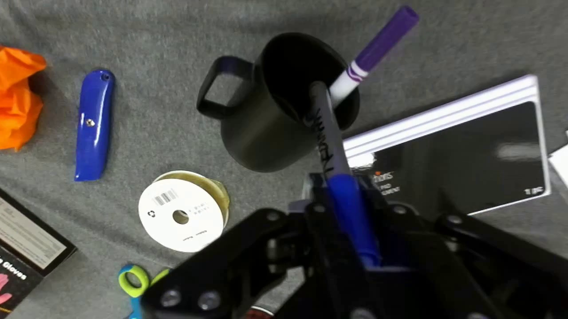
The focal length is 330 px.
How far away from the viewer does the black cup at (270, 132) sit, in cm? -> 21.6 cm.
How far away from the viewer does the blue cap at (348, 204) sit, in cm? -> 14.3 cm.
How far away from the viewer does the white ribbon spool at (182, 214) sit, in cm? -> 39.2 cm.
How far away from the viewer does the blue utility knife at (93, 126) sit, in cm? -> 34.6 cm.
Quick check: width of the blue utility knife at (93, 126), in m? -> 0.033 m.
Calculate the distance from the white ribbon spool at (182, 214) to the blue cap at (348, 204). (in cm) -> 29.4 cm.
